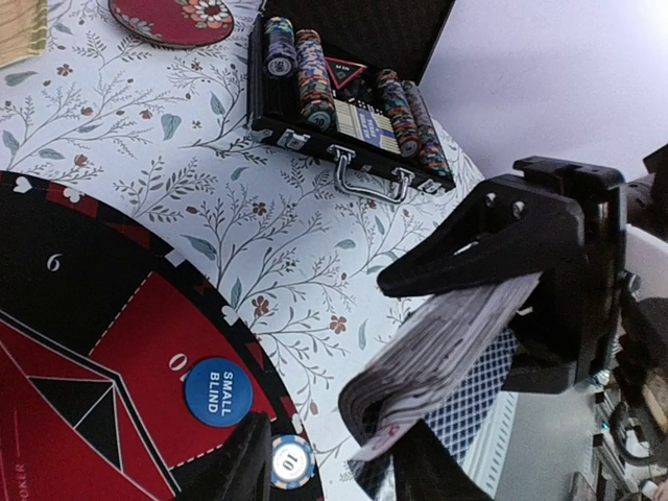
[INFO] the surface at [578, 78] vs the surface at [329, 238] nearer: the surface at [329, 238]
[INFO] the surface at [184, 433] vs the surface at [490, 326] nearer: the surface at [490, 326]
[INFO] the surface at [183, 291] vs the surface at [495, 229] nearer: the surface at [495, 229]
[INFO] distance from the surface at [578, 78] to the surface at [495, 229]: 22.9 inches
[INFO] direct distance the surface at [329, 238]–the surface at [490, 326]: 9.7 inches
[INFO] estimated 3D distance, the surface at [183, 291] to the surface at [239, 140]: 6.4 inches
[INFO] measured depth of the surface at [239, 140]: 12.9 inches
